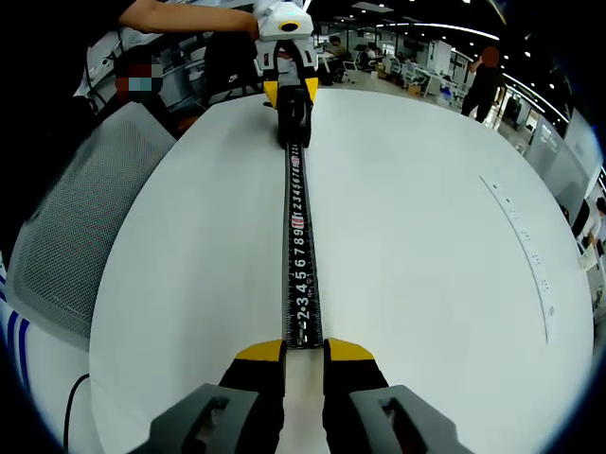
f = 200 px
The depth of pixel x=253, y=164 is 24.3 centimeters.
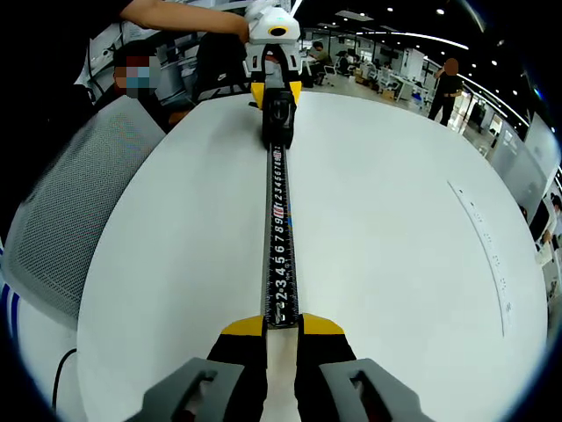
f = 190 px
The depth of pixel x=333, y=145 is 27.1 centimeters.
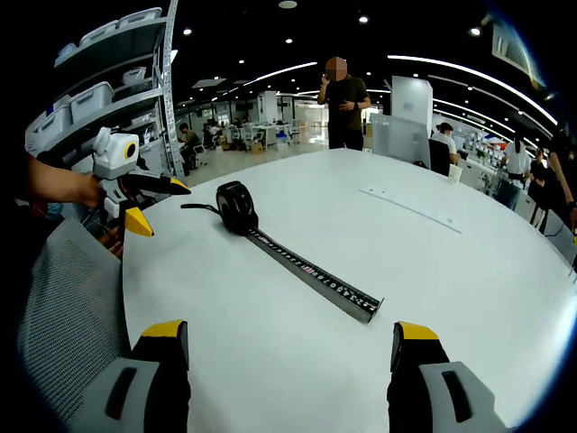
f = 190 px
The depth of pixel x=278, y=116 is 511.3 centimeters.
